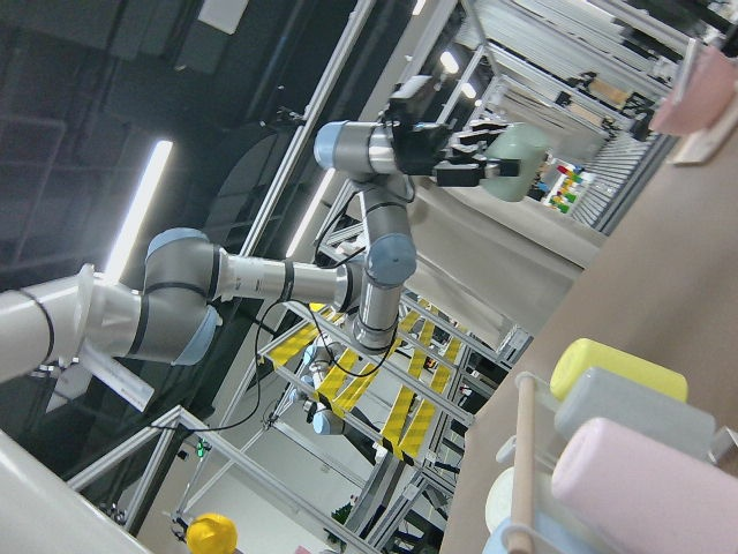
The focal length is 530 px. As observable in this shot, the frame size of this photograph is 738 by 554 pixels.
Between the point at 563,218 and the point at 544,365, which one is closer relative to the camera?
the point at 544,365

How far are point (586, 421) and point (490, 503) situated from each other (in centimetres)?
10.0

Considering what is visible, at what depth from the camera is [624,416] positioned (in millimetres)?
354

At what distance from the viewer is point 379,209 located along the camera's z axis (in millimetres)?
884

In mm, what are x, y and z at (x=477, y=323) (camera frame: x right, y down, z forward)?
(498, 225, 2472)

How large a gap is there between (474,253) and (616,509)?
1.87m

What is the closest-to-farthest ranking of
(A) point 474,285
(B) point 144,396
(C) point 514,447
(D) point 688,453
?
(D) point 688,453 < (C) point 514,447 < (B) point 144,396 < (A) point 474,285

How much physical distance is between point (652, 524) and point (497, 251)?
1844mm

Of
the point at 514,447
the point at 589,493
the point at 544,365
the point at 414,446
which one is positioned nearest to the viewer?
the point at 589,493

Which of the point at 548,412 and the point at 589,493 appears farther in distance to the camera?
the point at 548,412

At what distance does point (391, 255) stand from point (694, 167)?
681mm

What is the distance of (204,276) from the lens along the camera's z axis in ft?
3.40

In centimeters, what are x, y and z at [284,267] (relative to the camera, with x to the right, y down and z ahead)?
(-18.4, -1.7, 113.9)

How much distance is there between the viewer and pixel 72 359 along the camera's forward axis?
863 millimetres

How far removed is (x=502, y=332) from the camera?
8.069ft

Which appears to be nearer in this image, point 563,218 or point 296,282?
point 296,282

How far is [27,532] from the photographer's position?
0.52 m

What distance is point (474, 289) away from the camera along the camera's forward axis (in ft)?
7.12

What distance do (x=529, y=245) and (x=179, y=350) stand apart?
4.684 ft

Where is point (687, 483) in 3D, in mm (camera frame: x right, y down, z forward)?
(165, 108, 276)

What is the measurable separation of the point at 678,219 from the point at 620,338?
0.27m

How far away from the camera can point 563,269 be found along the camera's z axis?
1976 mm

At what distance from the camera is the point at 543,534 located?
0.32 metres
